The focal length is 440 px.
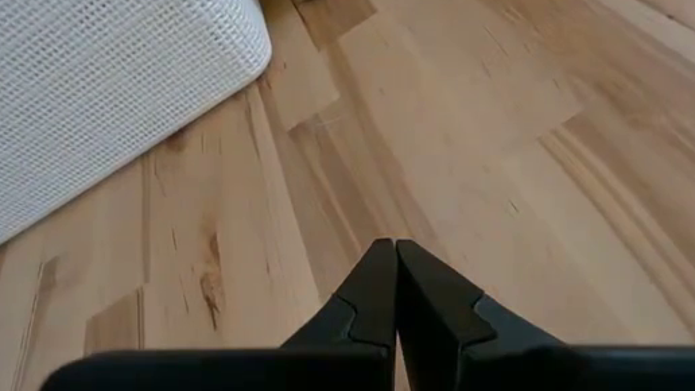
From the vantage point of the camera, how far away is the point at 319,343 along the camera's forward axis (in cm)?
5.9

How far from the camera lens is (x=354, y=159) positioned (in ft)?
0.66

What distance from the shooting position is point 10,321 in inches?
10.19

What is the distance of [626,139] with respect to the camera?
0.15 metres

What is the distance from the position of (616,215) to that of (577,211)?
0.01 metres

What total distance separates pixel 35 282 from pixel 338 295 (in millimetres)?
273

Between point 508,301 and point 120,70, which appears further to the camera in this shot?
point 120,70

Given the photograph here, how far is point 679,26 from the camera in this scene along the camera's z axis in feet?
0.53

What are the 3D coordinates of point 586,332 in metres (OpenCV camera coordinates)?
(0.069, 0.040, 0.126)

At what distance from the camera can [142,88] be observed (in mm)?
252

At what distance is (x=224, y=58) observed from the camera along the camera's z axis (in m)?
0.25

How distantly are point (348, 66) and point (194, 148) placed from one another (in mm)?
106

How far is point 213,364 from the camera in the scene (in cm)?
3.4

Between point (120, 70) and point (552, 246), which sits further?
point (120, 70)

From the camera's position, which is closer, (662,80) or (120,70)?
(662,80)

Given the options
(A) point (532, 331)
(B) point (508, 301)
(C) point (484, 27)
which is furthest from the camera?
(C) point (484, 27)

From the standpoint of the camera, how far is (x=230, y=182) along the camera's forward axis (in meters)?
0.23

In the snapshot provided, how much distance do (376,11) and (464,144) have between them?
11.9cm

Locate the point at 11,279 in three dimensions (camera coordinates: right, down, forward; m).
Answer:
(-0.217, 0.054, 0.282)

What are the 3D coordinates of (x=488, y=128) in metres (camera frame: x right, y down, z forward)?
(0.058, -0.027, 0.177)

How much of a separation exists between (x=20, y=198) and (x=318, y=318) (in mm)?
300

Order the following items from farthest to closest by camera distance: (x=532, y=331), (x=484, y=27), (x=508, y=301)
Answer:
(x=484, y=27) → (x=508, y=301) → (x=532, y=331)

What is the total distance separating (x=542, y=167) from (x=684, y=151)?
4.3 centimetres
